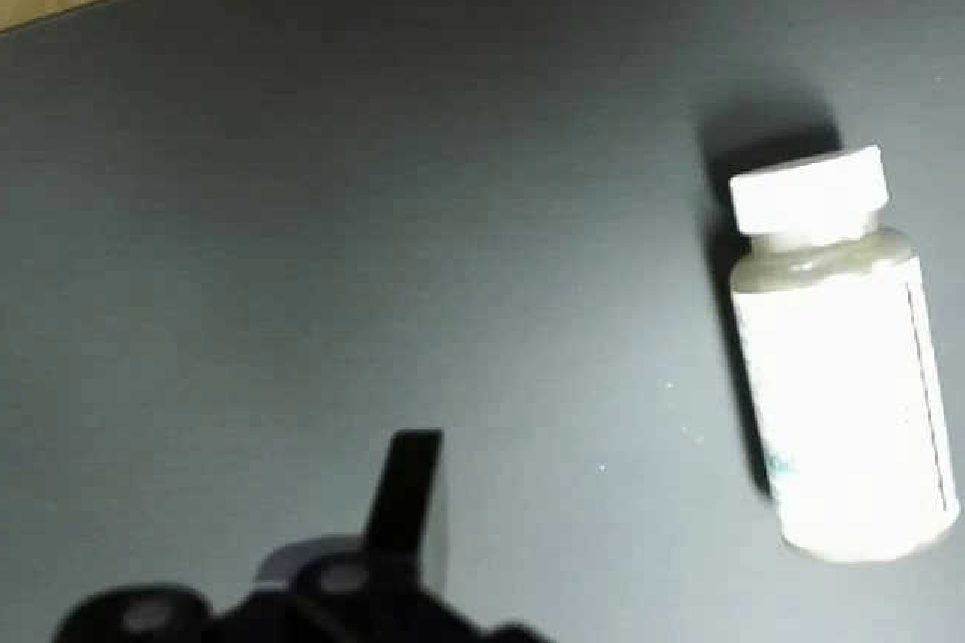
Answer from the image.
The real-world length of the bottle near <826, 281> comes to approximately 11.0 centimetres.
The cap near <806, 195> appears at a camera distance of 29.3 centimetres.
Looking through the camera, the bottle near <826, 281> is about 29.0 centimetres away.
